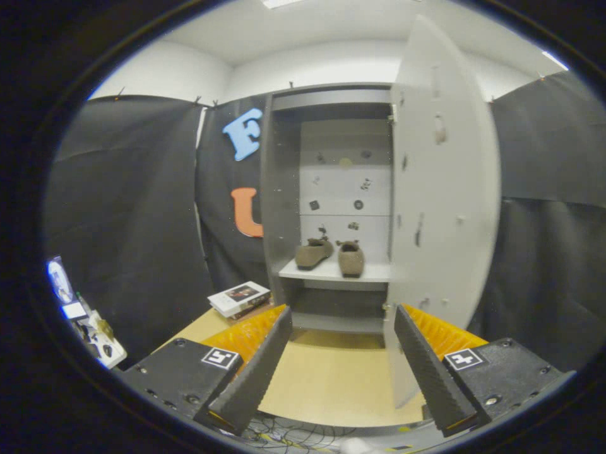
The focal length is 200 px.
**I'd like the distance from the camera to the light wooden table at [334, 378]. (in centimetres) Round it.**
The light wooden table at [334, 378] sits about 45 cm away.

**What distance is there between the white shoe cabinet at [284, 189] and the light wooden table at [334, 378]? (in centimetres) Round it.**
I get 73 cm.

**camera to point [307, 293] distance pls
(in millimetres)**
I'd say 835 mm.

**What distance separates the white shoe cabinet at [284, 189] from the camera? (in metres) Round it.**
That's 0.68 m.

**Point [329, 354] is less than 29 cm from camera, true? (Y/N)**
N.

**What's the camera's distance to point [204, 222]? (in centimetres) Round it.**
Around 120 cm.

